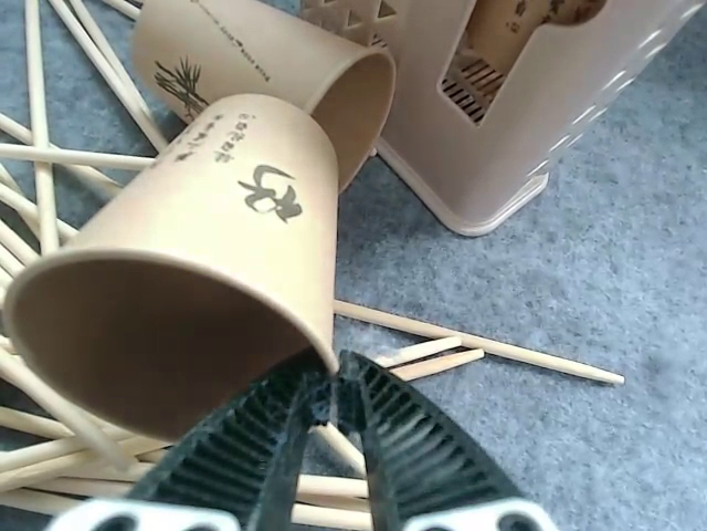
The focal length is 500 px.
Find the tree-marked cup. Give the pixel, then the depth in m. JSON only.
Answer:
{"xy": [276, 66], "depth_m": 0.167}

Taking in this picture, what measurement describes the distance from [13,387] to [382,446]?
0.487ft

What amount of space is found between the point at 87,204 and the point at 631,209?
10.28 inches

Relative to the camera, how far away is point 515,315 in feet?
0.732

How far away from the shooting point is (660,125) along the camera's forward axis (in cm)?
29.8

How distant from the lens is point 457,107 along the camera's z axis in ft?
0.629

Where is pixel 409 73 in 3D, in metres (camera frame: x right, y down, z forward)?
(0.017, -0.077, 0.201)

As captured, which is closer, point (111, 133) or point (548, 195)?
point (111, 133)

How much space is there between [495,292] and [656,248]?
0.321 ft

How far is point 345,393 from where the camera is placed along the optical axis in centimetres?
11.1

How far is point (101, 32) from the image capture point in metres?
0.237

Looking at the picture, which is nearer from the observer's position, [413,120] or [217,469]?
[217,469]

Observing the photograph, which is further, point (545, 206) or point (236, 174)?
point (545, 206)

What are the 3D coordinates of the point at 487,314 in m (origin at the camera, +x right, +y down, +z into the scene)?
(0.054, 0.021, 0.221)

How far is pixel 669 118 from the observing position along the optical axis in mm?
302

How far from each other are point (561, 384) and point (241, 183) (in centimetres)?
16.5

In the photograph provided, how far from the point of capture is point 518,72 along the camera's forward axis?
16.1 cm

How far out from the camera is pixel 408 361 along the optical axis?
0.646 ft
